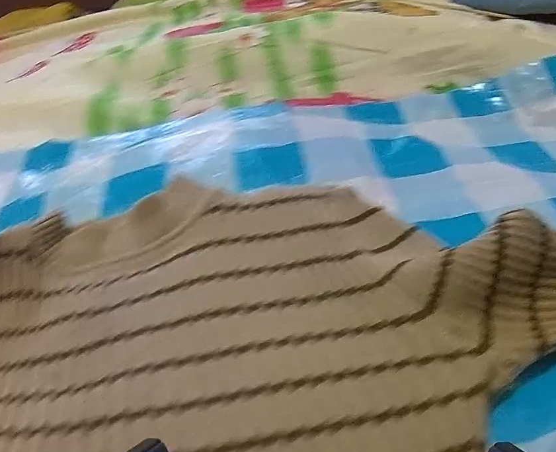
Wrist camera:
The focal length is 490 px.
How far back is the flowered bedspread at (258,44) relative to the blue-and-white checked plastic sheet at (522,136), as seen by the camera?
Answer:
0.125 m
The surface at (438,115) and the surface at (169,392): which one is nearer to the camera?
Answer:
the surface at (169,392)
Tell me if the surface at (305,157) is nearer to the camera than 0.2 m.
Answer:
no
